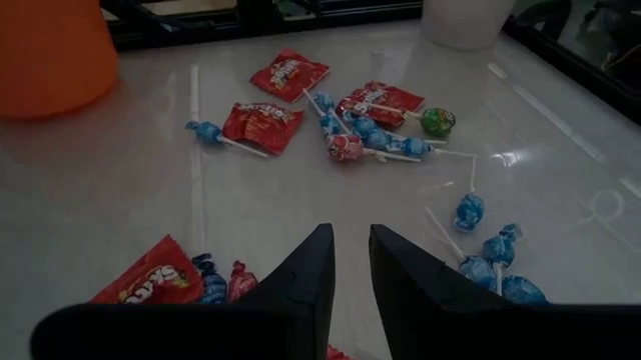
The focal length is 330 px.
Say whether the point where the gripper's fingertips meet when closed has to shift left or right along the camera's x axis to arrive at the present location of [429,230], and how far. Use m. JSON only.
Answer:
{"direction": "right", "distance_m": 0.074}

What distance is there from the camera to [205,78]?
1.325ft

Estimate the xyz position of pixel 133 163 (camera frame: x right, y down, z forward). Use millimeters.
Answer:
(-179, -17, 305)

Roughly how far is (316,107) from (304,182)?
0.100 meters

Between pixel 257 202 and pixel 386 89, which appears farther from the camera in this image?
pixel 386 89

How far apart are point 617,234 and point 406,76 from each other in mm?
268

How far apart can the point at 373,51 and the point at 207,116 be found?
0.813ft

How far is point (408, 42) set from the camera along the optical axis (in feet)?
1.561

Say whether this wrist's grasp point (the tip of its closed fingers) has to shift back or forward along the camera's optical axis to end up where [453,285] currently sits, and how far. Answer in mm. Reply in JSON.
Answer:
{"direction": "back", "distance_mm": 45}

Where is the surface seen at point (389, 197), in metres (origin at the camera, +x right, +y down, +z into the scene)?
(0.057, 0.014, 0.281)

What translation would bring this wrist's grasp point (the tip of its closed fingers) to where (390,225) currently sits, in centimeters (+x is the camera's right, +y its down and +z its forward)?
(4.3, 1.7, 15.3)

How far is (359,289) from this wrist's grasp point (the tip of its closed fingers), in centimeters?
13.1

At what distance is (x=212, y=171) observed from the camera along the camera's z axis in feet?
0.981

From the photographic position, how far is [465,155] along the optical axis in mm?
317

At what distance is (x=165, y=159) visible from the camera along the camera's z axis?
30.9cm

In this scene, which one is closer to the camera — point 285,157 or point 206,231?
point 206,231

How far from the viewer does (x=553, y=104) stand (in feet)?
1.228

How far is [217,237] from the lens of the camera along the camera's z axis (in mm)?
253

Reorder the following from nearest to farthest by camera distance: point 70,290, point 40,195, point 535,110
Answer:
point 70,290
point 40,195
point 535,110

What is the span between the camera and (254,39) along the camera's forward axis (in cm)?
47.6

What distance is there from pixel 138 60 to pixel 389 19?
37.7cm

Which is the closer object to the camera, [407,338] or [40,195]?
[407,338]

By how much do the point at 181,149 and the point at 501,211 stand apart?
11.74 inches

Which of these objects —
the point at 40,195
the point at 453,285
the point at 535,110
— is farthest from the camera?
the point at 535,110

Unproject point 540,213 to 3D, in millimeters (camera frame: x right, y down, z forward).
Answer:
(183, 27, 271)

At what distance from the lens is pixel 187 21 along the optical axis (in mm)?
470

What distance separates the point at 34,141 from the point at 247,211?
24.3 centimetres
